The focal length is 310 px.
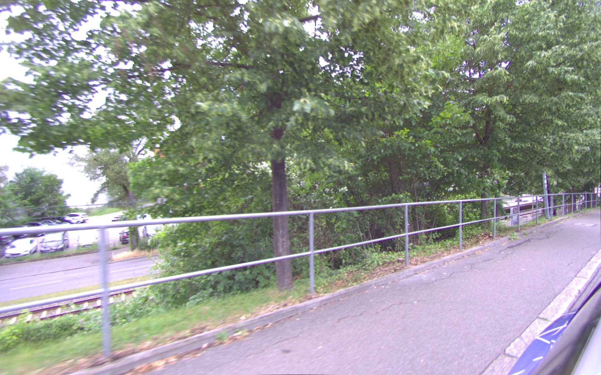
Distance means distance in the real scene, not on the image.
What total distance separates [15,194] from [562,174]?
61.8 meters

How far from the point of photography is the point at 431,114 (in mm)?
7731

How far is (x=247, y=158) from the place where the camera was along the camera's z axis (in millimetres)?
3551

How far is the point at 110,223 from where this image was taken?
2.16 metres

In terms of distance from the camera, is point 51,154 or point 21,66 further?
point 51,154

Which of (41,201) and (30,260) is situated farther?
(41,201)

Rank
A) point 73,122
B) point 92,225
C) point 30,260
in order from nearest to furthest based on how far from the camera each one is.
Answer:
point 92,225
point 73,122
point 30,260

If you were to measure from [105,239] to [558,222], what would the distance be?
4223 cm

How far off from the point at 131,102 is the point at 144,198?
134cm

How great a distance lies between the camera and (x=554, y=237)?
786 cm

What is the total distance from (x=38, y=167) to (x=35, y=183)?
524cm

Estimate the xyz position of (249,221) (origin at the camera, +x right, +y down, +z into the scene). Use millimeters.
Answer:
(-1023, 792, 6767)

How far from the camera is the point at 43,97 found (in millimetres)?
3657

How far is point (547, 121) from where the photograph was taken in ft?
25.1

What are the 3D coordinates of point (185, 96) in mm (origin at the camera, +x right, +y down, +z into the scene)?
(-1370, -1035, 3827)

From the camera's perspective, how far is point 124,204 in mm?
33617

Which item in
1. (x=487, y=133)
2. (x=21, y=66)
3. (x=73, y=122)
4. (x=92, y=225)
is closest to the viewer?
(x=92, y=225)

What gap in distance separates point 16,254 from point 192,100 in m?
35.6

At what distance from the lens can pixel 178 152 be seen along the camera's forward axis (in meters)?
4.28

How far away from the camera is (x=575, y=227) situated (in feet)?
31.3

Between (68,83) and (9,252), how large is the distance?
3493cm

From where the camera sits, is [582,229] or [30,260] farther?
[30,260]

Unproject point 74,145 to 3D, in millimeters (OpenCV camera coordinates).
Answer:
(-2780, -463, 3887)
